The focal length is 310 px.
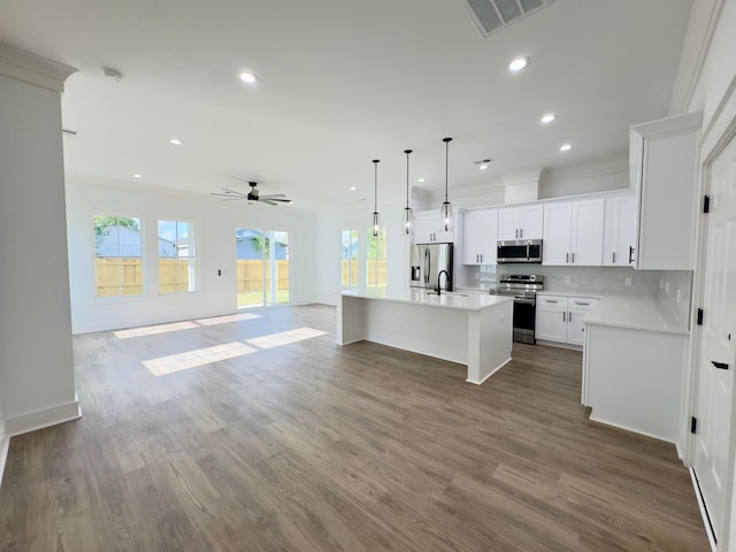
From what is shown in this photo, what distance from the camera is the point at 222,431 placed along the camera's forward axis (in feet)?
8.08

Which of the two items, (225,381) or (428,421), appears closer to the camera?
(428,421)

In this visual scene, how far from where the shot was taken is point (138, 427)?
251 centimetres

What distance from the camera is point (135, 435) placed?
2400mm

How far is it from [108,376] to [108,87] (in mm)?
3049

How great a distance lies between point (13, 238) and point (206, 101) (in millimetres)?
1880

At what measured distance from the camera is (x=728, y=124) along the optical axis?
147 cm

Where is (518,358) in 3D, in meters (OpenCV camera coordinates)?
(2.11, 1.15, 4.32)

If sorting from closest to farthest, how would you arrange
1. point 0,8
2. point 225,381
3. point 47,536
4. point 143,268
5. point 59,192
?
point 47,536, point 0,8, point 59,192, point 225,381, point 143,268

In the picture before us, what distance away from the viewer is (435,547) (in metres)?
1.47

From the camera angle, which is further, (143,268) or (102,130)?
(143,268)

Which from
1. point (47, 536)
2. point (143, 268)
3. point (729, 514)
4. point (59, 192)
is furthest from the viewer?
point (143, 268)

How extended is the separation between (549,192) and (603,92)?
284cm

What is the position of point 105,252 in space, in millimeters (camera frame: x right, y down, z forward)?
(-5172, -464, 6059)

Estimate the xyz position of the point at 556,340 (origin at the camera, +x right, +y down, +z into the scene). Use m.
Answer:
(2.91, 1.01, 4.77)

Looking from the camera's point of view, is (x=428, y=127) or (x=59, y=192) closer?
(x=59, y=192)

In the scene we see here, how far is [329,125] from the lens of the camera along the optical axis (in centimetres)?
344

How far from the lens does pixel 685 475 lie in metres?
1.96

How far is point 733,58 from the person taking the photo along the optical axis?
1.39 metres

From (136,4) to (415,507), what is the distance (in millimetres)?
3323

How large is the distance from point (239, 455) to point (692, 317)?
3.18m

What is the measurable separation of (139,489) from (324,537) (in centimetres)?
119

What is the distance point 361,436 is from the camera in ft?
7.84
